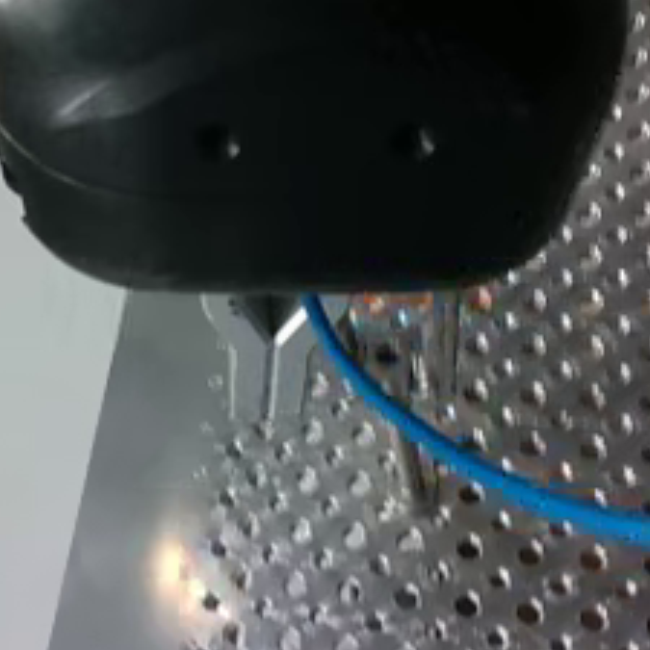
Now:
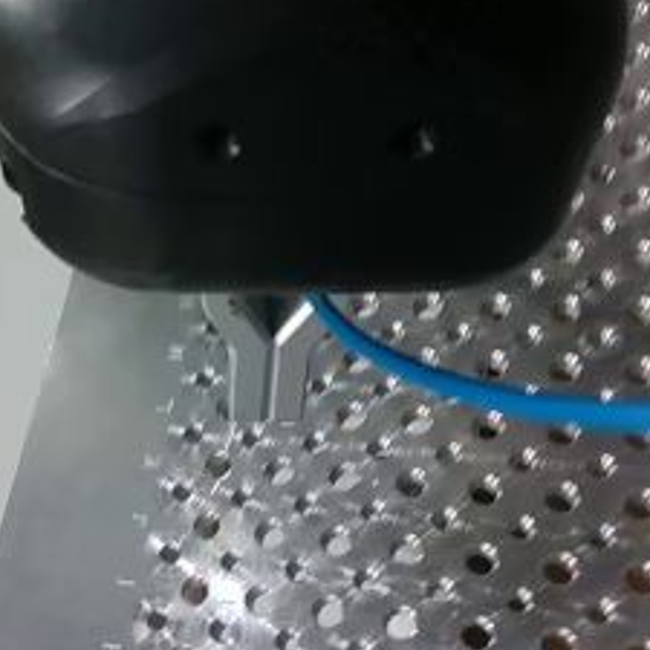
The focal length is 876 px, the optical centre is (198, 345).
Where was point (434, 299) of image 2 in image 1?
[416, 537]
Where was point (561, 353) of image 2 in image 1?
[528, 601]
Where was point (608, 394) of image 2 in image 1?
[568, 645]
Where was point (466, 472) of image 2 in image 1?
out of view
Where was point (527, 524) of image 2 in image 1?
out of view
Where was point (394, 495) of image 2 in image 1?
out of view
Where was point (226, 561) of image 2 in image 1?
out of view
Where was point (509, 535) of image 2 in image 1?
out of view
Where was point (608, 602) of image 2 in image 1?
out of view
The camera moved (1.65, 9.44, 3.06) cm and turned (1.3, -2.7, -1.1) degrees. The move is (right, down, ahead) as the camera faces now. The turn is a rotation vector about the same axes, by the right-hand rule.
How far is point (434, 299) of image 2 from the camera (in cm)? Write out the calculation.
In image 1: (416, 537)
Lens distortion: small
Corrected for the turn = (416, 537) rotated by (-1.3, 2.7, 1.1) degrees = (458, 565)
Shift in y = 565 - 299 = 266 px
Pixels from centre = 565 - 345 = 220 px
Depth = (focal length × move down - pixels from centre × move ahead) / shift = (876 × 9.44 - 220 × 3.06) / 266 = (8269.44 - 673.2) / 266 = 7596.24 / 266 = 28.6 cm
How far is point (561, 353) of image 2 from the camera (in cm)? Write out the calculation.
In image 1: (528, 601)
Lens distortion: small
Corrected for the turn = (528, 601) rotated by (-1.3, 2.7, 1.1) degrees = (573, 635)
Shift in y = 635 - 353 = 282 px
Pixels from centre = 635 - 345 = 290 px
Depth = (focal length × move down - pixels from centre × move ahead) / shift = (876 × 9.44 - 290 × 3.06) / 282 = (8269.44 - 887.4) / 282 = 7382.04 / 282 = 26.2 cm
